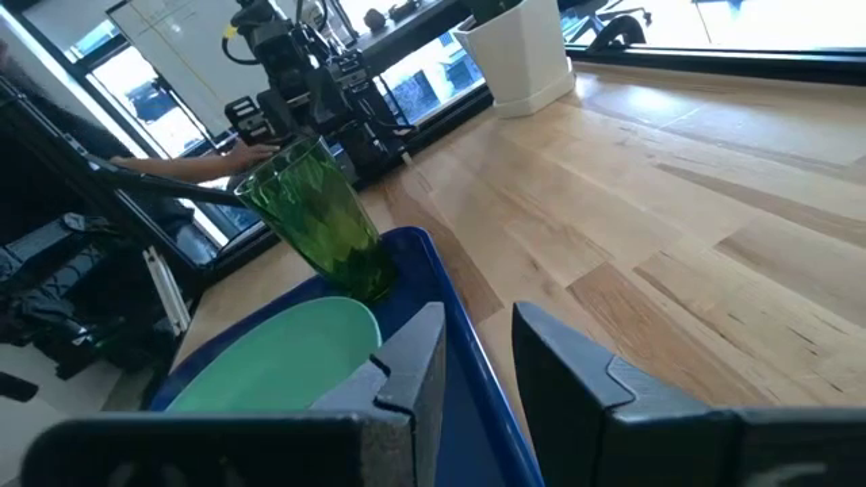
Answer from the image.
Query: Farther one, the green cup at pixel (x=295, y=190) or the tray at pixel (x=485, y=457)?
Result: green cup
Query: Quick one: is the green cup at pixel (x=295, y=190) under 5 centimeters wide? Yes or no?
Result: no
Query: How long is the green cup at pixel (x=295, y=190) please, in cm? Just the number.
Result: 16.5
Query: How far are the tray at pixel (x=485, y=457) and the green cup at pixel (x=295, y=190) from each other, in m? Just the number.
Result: 0.265
